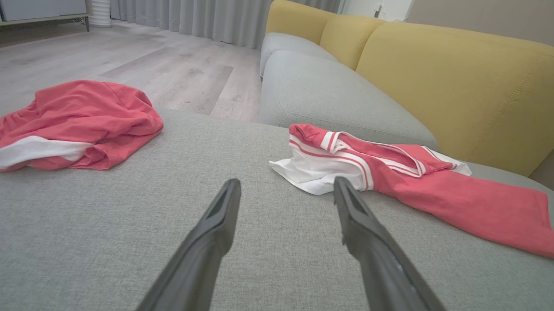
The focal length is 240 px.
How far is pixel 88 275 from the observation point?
0.170m

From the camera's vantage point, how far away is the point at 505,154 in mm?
673

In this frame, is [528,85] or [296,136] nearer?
[296,136]

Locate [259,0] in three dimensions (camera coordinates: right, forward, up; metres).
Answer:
(-0.238, 3.253, 2.117)

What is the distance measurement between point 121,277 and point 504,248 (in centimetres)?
41.0

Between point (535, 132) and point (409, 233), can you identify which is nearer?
point (409, 233)

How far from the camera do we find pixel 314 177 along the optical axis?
0.953 ft

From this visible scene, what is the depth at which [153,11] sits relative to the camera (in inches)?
128.23

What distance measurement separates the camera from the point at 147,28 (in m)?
3.186

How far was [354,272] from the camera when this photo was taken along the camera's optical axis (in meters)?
0.208

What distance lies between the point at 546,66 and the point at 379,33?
973 millimetres

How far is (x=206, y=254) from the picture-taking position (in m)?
0.069

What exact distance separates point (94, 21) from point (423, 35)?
3.191 m

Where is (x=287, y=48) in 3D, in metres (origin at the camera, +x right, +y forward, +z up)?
(0.077, 1.687, 0.755)

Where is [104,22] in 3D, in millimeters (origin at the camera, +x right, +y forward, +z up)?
(-1920, 2658, 1485)

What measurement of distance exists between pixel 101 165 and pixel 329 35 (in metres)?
2.498

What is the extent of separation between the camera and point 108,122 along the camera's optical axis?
28.4 cm

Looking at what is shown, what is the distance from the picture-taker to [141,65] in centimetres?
179.2

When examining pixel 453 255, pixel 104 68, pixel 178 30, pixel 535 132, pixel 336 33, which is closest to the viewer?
pixel 453 255

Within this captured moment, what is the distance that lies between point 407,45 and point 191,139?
1.152 m

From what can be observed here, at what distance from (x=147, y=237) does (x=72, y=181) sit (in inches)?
4.54

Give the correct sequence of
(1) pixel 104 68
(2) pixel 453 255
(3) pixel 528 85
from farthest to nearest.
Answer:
(1) pixel 104 68 > (3) pixel 528 85 > (2) pixel 453 255

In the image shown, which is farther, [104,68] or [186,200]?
[104,68]
